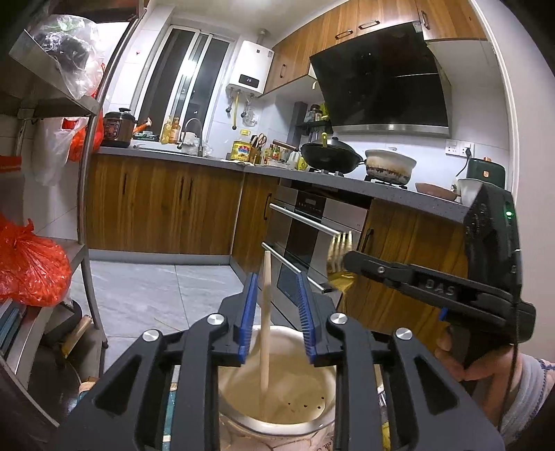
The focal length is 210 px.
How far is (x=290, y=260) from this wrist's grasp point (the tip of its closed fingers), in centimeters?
85.2

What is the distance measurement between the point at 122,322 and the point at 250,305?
1.059 metres

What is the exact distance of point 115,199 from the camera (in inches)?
43.00

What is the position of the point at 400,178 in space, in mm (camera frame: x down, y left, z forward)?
(-207, -530, 767)

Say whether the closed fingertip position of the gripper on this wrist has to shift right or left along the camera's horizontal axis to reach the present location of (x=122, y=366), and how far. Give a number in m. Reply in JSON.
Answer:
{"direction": "left", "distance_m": 0.054}

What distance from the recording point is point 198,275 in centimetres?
139.4

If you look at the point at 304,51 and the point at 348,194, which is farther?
the point at 304,51

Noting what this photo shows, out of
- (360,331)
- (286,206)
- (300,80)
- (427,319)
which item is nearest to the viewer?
(360,331)

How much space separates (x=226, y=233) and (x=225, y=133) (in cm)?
98.6

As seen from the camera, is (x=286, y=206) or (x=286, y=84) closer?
(x=286, y=206)

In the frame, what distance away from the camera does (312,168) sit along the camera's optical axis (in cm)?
122.2

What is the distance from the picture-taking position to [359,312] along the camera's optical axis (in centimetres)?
61.9

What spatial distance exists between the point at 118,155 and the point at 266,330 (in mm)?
1426

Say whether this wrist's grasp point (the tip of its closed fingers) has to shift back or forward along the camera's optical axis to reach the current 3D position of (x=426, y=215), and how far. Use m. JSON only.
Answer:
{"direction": "forward", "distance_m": 0.327}

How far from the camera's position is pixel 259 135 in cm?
191.2

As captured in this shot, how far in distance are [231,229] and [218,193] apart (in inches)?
11.69

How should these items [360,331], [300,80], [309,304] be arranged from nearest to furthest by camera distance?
1. [360,331]
2. [309,304]
3. [300,80]

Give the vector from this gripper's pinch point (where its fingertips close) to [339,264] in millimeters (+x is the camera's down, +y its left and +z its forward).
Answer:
(0, -60, 59)

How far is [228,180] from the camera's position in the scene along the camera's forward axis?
145.6 centimetres

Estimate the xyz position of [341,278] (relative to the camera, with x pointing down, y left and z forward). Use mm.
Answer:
(47, -63, 189)

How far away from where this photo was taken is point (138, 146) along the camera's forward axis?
1.444m

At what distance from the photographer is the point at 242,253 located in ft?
4.742

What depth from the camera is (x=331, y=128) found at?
147.8 cm

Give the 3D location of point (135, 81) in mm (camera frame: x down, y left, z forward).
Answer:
(-1216, 1163, 1168)

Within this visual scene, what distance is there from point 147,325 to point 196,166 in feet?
3.337

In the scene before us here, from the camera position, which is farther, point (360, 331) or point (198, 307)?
point (198, 307)

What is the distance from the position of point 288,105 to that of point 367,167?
1.322 metres
